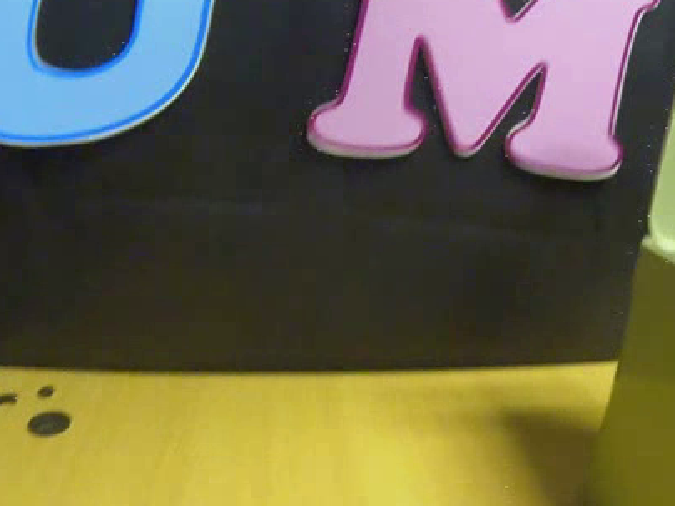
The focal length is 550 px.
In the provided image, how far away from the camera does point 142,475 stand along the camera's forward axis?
44.9 cm

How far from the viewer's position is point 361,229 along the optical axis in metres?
0.563

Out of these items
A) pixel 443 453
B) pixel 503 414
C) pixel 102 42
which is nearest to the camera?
pixel 102 42

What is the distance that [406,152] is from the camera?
52.4cm

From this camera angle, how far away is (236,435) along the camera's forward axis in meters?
0.524

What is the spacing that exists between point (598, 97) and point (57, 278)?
2.056 ft

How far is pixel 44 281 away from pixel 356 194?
36.7 cm

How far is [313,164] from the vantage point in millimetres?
523

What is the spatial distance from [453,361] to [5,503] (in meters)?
0.543

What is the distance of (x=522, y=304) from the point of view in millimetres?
607

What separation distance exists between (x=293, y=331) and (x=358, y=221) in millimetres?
167

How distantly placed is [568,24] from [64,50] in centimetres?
49.0

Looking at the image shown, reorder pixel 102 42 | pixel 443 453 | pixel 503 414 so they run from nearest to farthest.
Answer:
pixel 102 42
pixel 443 453
pixel 503 414

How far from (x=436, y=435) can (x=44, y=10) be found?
25.23 inches

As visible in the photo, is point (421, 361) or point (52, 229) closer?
point (52, 229)

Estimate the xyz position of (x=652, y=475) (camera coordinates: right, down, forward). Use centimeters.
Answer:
(23.5, 18.7, 32.0)

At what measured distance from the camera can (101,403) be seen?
1.877 ft

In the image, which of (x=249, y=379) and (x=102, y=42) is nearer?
(x=102, y=42)

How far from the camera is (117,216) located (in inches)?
20.58

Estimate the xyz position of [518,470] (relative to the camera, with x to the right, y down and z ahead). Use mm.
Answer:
(176, 243, 466)

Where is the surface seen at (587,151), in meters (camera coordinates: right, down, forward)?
(0.261, -0.132, 0.523)

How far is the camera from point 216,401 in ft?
1.932
